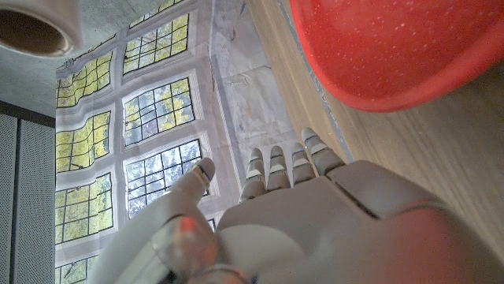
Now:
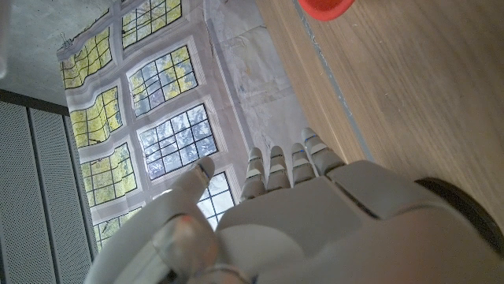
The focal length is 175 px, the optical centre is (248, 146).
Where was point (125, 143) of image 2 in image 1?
[108, 174]
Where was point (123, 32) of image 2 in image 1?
[125, 58]
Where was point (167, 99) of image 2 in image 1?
[161, 130]
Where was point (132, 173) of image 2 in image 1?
[110, 208]
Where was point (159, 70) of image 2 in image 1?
[156, 100]
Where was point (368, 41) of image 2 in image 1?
[400, 124]
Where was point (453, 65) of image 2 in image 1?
out of view
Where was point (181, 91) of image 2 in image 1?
[176, 124]
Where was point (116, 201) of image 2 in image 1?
[87, 239]
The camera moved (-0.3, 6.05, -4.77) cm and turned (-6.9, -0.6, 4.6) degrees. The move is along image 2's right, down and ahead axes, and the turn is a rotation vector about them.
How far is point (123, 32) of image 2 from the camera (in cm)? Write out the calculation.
Same point in image 1: (125, 58)
Lens distortion: small, but non-square pixels can throw off triangulation
Estimated depth ≈ 73.0 cm
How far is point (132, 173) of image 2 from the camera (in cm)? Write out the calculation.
Same point in image 1: (110, 208)
Lens distortion: small, but non-square pixels can throw off triangulation
Estimated depth ≈ 64.6 cm
